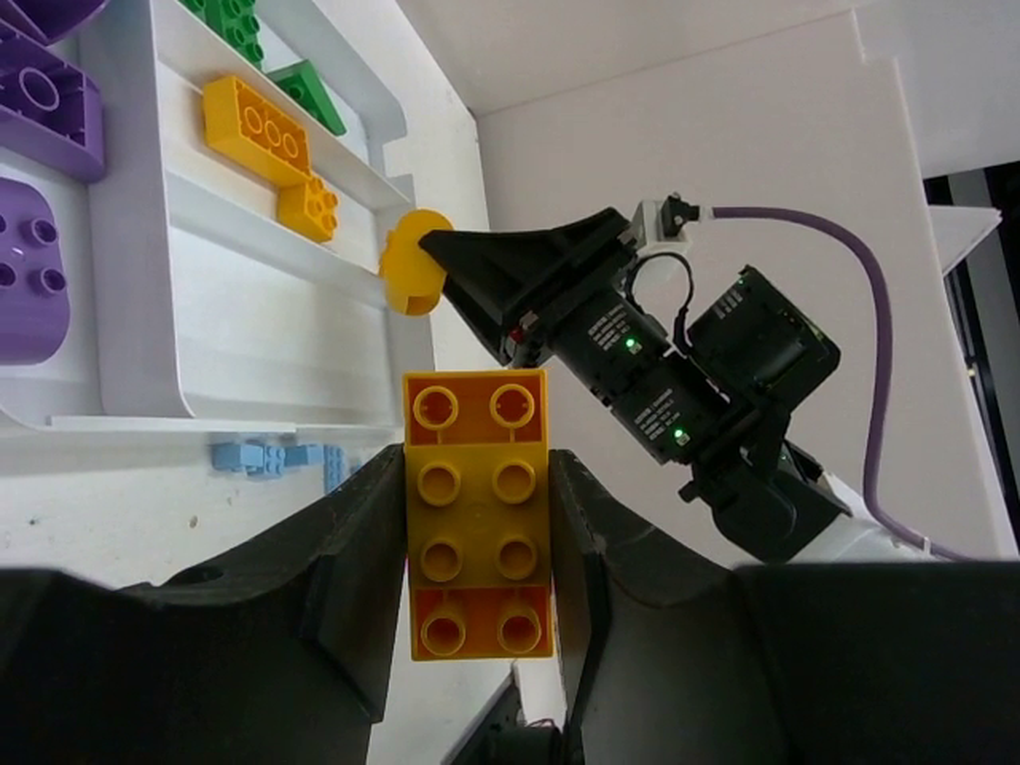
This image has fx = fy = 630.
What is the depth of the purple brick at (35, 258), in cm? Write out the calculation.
Physical size ≈ 5.7 cm
Edge pixels: (35, 190), (35, 362)
Size in the image = 362 − 190 = 172 px
Distance from the camera = focal length × physical size / size in the image = 630 × 5.7 / 172 = 20.9 cm
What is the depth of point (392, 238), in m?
0.388
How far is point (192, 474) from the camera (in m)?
0.275
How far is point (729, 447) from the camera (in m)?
0.349
